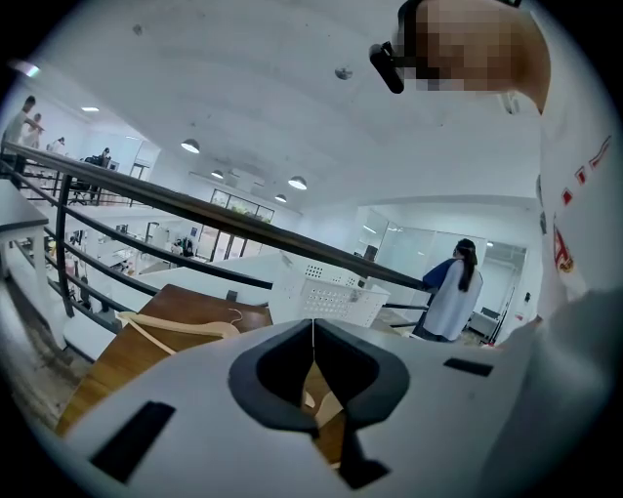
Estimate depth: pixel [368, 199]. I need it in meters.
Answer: 2.890
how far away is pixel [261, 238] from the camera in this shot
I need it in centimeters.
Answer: 52.6
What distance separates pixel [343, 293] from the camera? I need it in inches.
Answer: 14.3
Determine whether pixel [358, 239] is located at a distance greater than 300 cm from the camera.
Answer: Yes
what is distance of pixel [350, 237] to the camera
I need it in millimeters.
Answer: 3630
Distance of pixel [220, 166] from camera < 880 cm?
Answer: Yes
